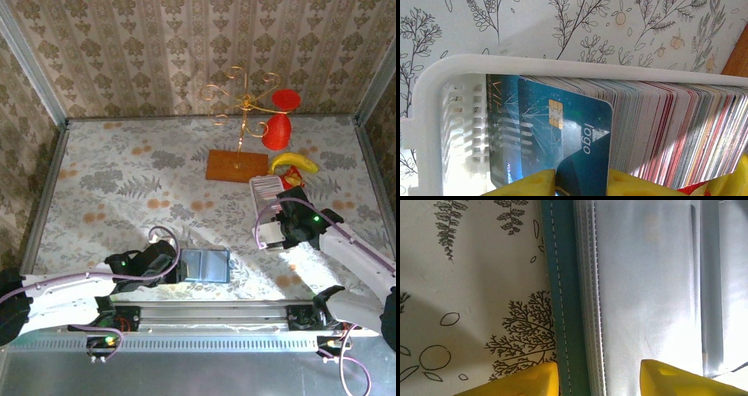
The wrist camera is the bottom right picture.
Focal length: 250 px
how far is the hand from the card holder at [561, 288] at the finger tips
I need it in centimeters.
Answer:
The card holder at [561, 288] lies roughly 3.5 cm from the fingertips.
